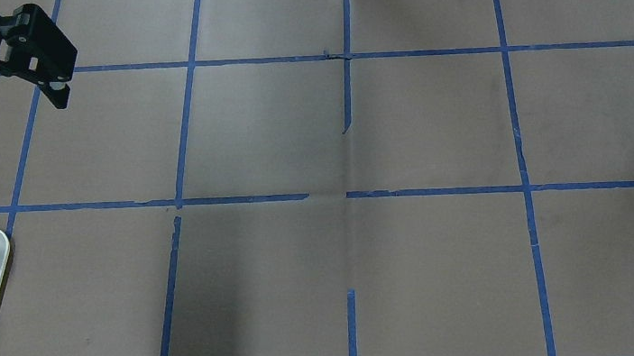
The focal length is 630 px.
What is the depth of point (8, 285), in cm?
85.8
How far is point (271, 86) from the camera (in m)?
0.968
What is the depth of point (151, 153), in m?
0.933
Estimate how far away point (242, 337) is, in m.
0.807
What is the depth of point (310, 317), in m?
0.812
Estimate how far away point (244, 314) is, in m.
0.823
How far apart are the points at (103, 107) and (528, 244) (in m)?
0.659
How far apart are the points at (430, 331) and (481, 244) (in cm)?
13.7
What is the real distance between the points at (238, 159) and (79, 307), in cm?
29.4
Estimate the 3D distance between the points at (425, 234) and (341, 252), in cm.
11.6
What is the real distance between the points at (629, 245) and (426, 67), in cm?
38.7
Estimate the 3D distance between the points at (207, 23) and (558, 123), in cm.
57.1
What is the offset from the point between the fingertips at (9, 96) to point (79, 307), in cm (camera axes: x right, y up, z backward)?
-6.6, -22.7, -30.8
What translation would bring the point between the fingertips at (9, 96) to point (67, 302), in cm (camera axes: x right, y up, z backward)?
-8.4, -22.0, -31.0
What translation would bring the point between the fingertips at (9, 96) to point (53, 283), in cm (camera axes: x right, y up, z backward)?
-11.0, -19.7, -32.8
